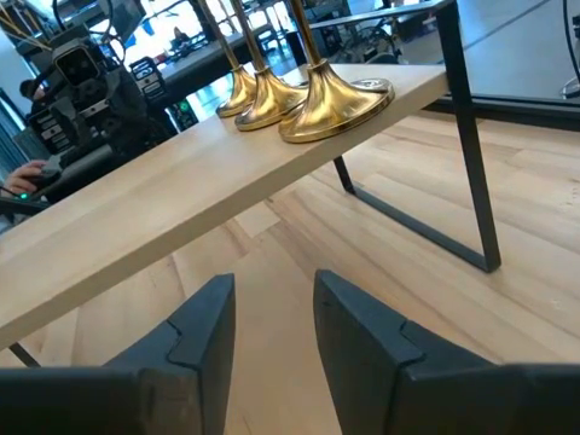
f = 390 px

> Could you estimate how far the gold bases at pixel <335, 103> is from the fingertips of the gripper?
Approximately 0.130 m
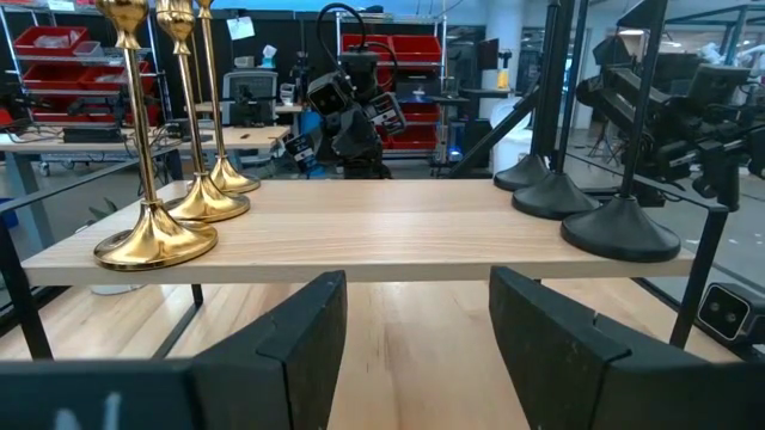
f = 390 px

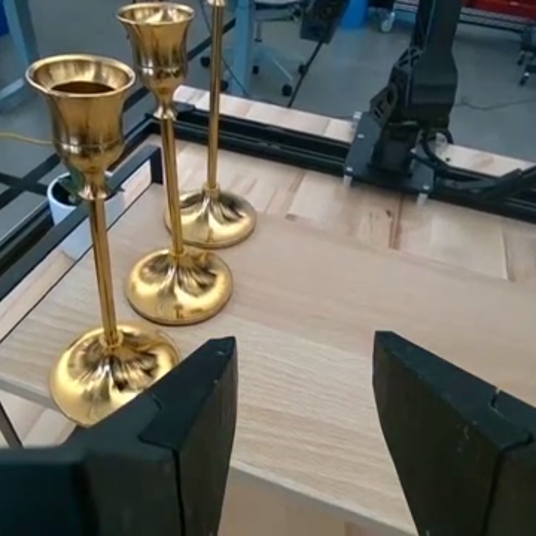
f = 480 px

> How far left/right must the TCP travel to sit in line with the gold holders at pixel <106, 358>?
0.090 m to the left
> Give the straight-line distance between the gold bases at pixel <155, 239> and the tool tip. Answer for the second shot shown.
Approximately 0.179 m
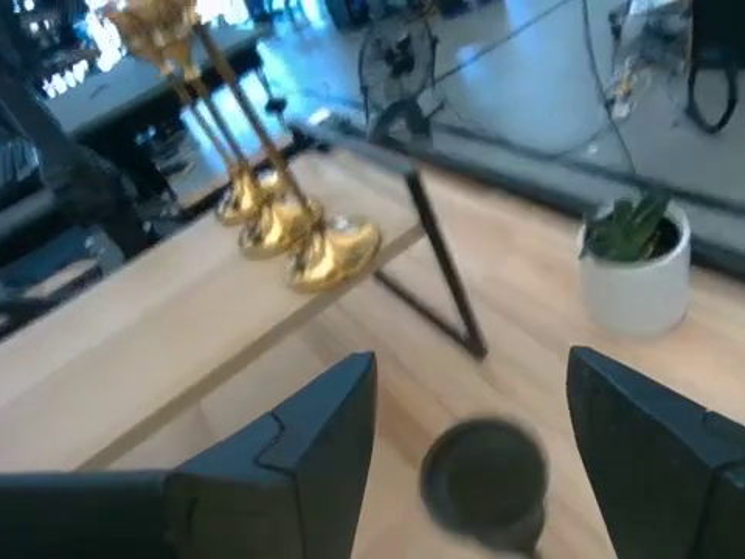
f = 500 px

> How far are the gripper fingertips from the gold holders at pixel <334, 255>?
Approximately 0.209 m
